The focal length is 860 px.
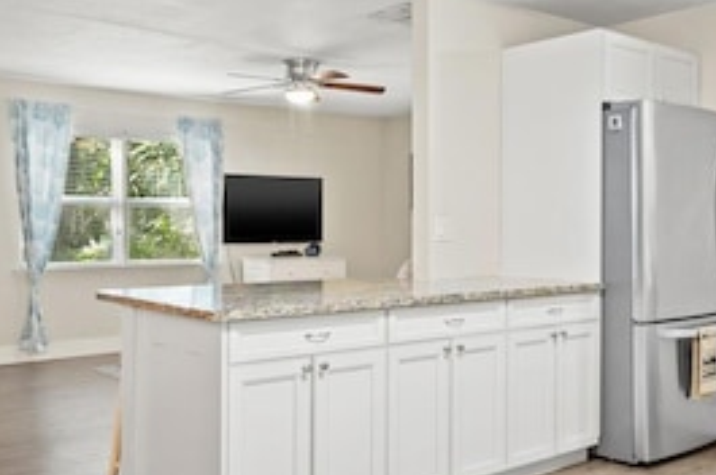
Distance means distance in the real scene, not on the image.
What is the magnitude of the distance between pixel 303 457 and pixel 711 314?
2.51 meters

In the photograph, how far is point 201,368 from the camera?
2.91 meters

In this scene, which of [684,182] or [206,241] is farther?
[206,241]

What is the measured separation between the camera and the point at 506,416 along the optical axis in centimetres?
372

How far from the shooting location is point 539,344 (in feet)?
12.7

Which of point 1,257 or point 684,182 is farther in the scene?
point 1,257

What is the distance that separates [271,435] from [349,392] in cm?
36

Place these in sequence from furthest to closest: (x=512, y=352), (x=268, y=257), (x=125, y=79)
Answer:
(x=268, y=257), (x=125, y=79), (x=512, y=352)

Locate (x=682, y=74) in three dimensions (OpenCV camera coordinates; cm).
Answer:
(179, -90, 468)

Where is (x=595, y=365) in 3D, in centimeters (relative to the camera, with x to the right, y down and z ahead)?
(117, 63, 417)

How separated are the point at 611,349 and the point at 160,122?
525 cm

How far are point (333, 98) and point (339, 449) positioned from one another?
546cm

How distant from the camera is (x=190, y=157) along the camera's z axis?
822 cm

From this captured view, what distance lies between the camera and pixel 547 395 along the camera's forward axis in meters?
3.91

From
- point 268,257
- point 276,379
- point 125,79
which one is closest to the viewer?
point 276,379

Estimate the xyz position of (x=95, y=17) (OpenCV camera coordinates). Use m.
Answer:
(-1.55, -1.31, 5.15)

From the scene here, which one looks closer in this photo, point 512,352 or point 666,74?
point 512,352

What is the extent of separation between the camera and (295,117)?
9.00m

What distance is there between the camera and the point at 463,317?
3.54m

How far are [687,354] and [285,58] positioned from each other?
3.55 meters

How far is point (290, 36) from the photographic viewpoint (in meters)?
5.61

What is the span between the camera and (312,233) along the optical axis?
30.0 feet

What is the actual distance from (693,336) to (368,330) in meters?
1.93
